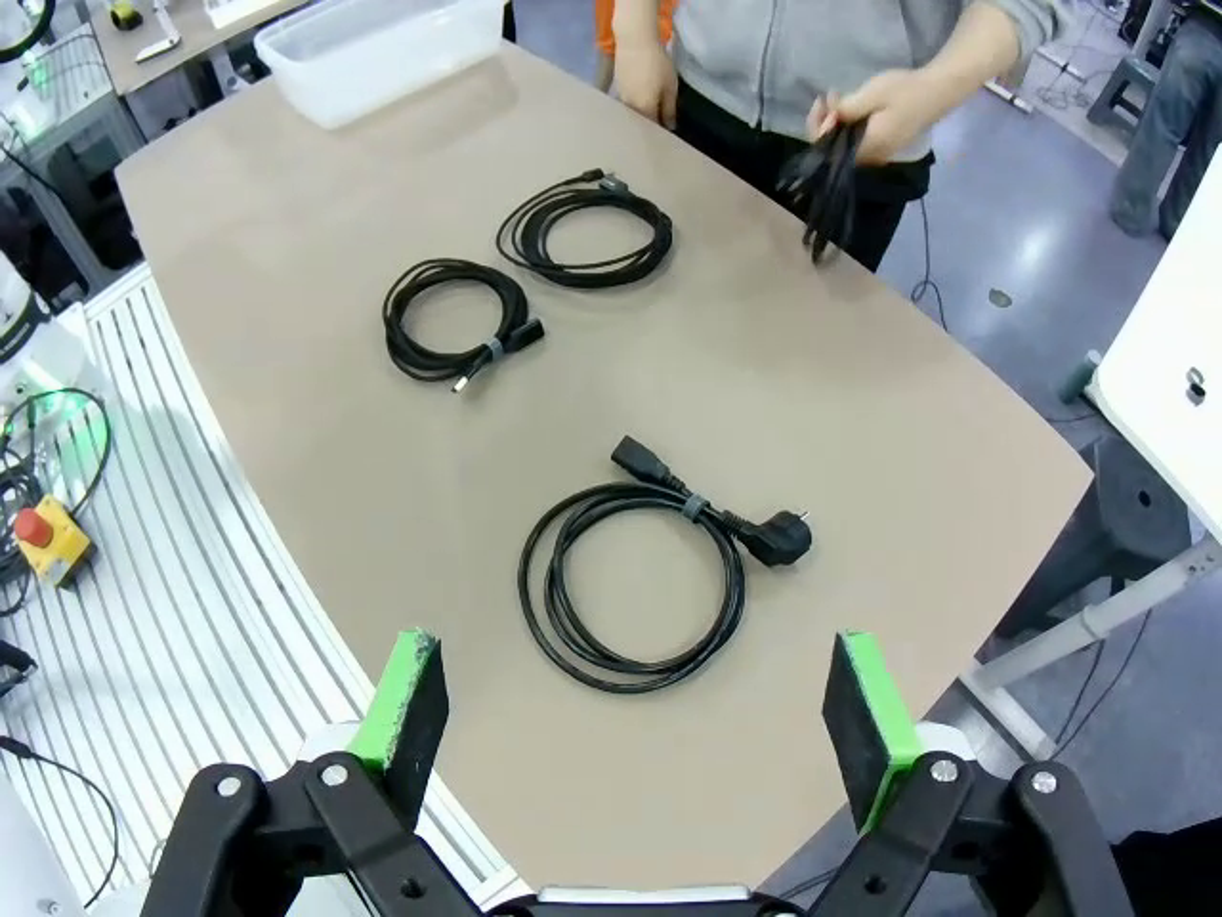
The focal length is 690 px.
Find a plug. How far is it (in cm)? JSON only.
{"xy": [783, 539], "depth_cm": 48.1}
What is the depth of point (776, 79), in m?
0.70
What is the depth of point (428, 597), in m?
0.49
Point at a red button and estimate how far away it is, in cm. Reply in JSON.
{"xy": [31, 530], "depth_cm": 56.2}
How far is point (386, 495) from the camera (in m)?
0.53
